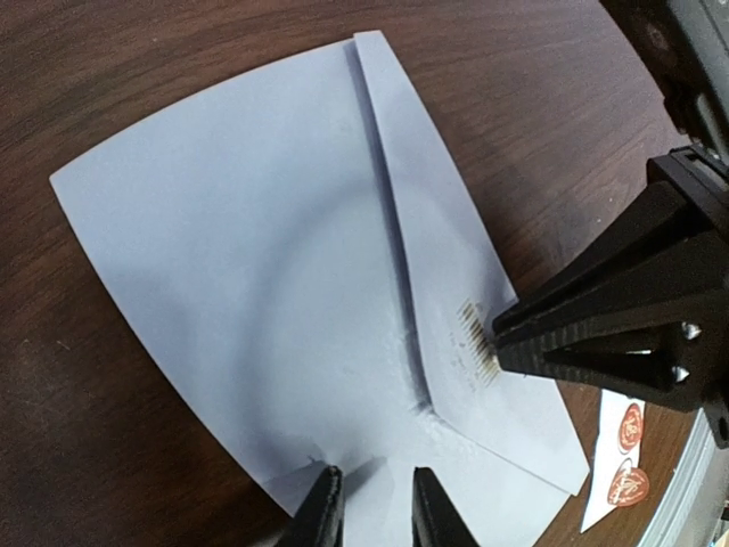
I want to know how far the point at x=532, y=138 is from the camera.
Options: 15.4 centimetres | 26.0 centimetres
15.4 centimetres
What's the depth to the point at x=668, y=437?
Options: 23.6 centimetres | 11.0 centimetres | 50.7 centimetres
23.6 centimetres
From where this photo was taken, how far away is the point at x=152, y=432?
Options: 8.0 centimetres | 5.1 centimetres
8.0 centimetres
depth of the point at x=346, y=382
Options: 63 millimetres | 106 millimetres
106 millimetres
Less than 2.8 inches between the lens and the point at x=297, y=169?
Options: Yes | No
No
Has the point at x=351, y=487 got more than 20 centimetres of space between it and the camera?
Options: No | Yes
No
